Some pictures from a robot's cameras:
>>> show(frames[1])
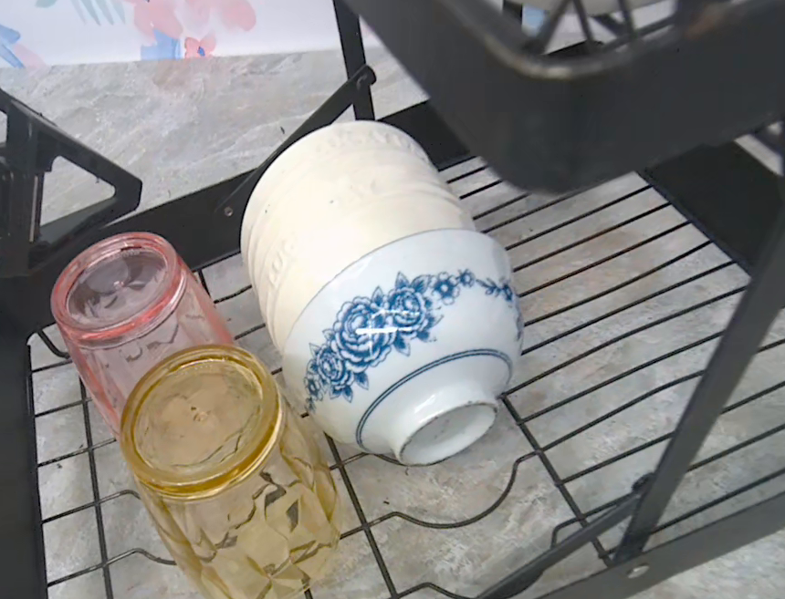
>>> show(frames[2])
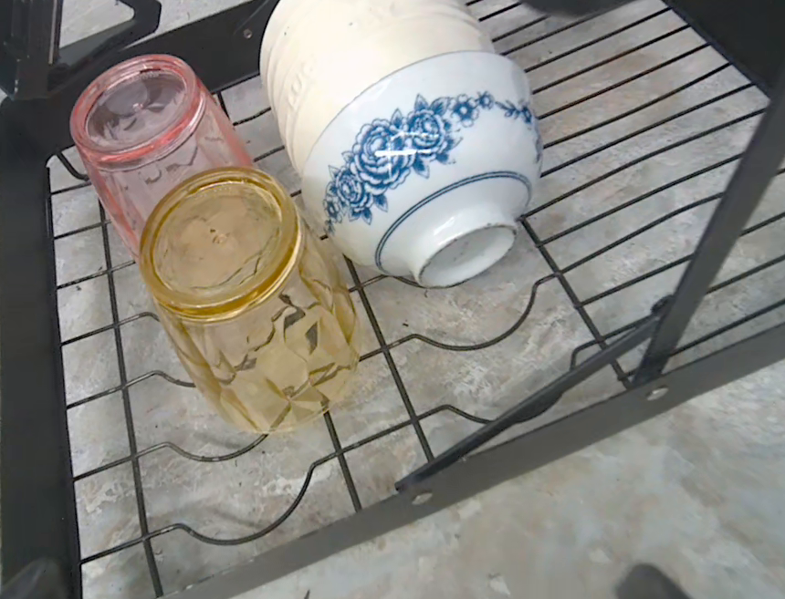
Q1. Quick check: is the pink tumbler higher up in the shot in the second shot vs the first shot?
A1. Yes.

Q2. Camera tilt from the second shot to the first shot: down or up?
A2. Up.

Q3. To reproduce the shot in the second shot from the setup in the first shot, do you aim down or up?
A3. Down.

